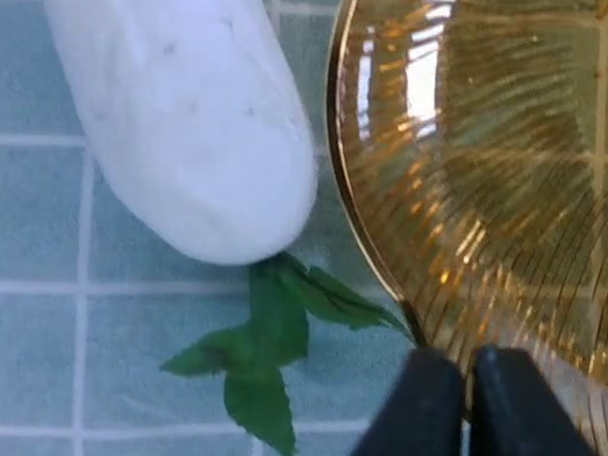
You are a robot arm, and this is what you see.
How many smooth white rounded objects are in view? There is one smooth white rounded object in view.
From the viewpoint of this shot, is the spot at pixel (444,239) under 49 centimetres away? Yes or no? Yes.
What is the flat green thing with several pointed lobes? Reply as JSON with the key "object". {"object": "leaf"}
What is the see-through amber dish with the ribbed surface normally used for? It is normally used for holding or serving food.
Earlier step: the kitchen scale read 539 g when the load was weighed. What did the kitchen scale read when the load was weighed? 539 g
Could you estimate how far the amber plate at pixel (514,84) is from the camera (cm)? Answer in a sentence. It's 29.4 centimetres away.
